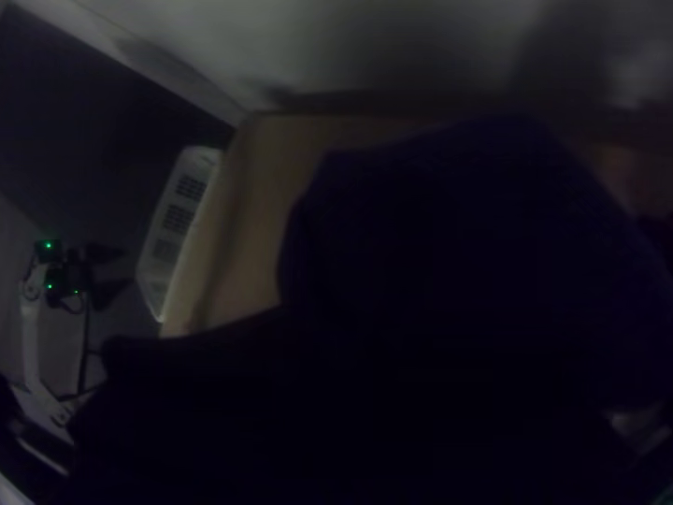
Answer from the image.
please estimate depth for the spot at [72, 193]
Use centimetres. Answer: Roughly 112.6 cm
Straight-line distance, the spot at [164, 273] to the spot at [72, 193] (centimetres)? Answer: Roughly 66.1 cm
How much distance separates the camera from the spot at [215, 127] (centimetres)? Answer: Roughly 161.4 cm
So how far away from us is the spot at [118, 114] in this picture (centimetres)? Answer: Roughly 121.8 cm
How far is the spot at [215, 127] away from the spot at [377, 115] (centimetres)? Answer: Roughly 140.4 cm
